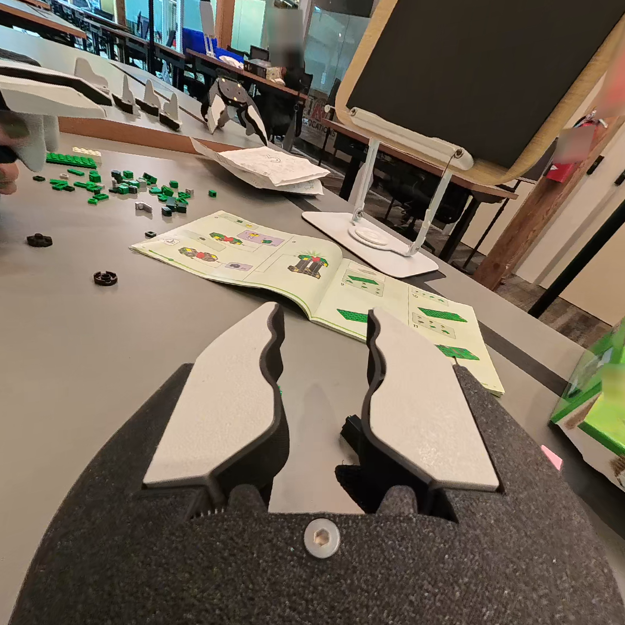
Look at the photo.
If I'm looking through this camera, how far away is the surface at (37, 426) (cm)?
15.3 cm
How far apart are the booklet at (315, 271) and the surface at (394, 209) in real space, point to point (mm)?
3596 mm
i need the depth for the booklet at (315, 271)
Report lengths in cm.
34.6 cm
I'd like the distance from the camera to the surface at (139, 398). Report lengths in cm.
18.0 cm
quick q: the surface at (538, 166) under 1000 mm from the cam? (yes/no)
no
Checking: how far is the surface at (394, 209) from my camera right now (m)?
3.608 m
